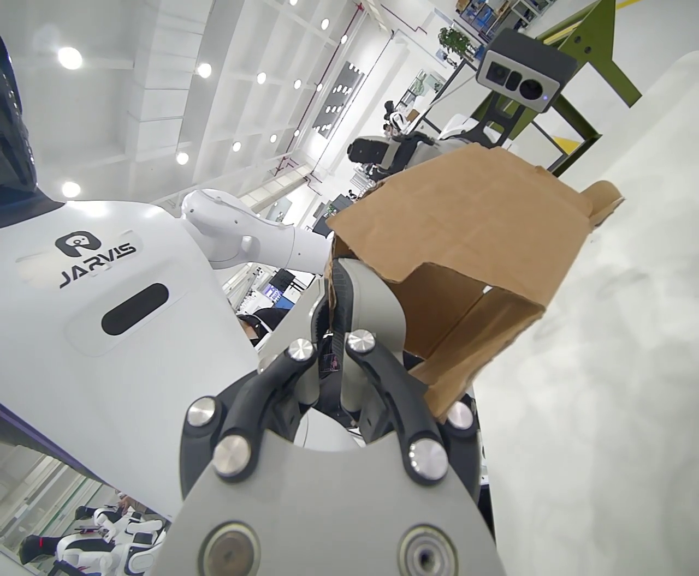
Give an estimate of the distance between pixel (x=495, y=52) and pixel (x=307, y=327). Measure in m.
I get 0.251 meters.
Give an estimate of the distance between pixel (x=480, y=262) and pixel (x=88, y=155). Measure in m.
I get 4.775 meters.
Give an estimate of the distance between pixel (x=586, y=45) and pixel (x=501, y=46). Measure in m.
I get 0.461 meters.
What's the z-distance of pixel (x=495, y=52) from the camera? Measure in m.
It's 0.182 meters away.
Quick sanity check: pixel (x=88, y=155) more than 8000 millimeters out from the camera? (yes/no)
no
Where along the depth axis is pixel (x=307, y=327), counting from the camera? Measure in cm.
Around 9.7 centimeters.
